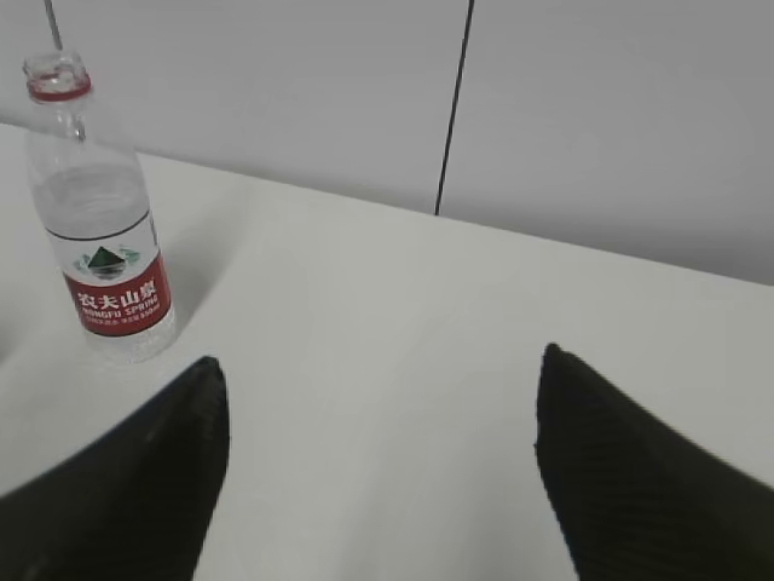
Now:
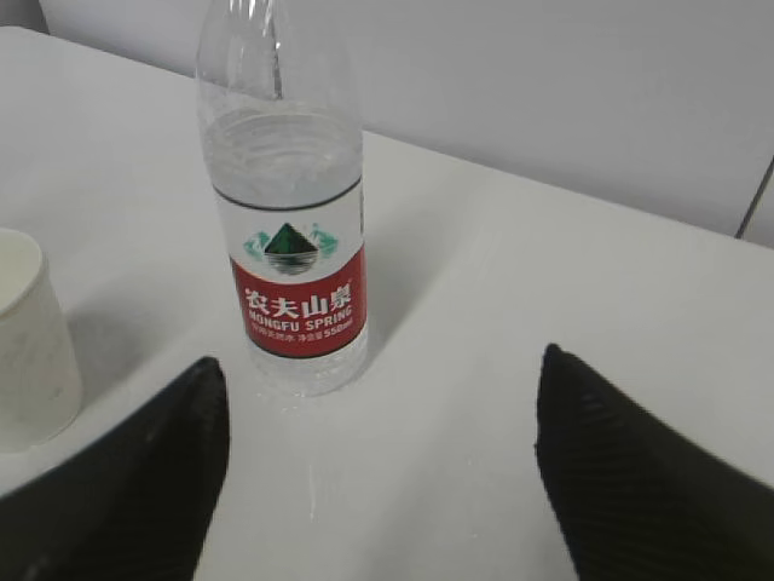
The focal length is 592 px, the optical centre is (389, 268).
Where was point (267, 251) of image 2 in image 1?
[90, 266]
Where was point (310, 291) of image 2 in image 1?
[124, 288]
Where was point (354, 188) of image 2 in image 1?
[146, 217]
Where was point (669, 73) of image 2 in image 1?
[373, 106]
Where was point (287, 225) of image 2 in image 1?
[101, 248]
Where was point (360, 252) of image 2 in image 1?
[158, 258]
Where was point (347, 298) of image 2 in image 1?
[153, 290]
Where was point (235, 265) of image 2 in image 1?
[68, 278]
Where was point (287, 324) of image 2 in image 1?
[112, 313]
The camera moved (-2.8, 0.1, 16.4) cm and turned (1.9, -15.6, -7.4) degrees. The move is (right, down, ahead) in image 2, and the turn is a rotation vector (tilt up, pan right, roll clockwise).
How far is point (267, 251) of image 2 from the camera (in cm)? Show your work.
In image 1: (90, 266)
Lens distortion: small
Without the rotation = (90, 266) rotated by (-1.9, 15.6, 7.4) degrees = (273, 260)
Disparity in y = 260 − 251 = 9 px, too small to triangulate
Depth ≈ 24.3 cm
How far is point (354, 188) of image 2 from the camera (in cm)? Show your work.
In image 1: (146, 217)
Lens distortion: small
Without the rotation = (146, 217) rotated by (-1.9, 15.6, 7.4) degrees = (326, 221)
Disparity in y = 221 − 188 = 33 px
Pixels from centre = 221 − 268 = -47 px
Depth = (focal length × move down − pixels from centre × move ahead) ÷ disparity = (592 × 0.1 − (-47) × 16.4) ÷ 33 = (59.2 − (-770.8)) ÷ 33 = 830 ÷ 33 = 25.2 cm
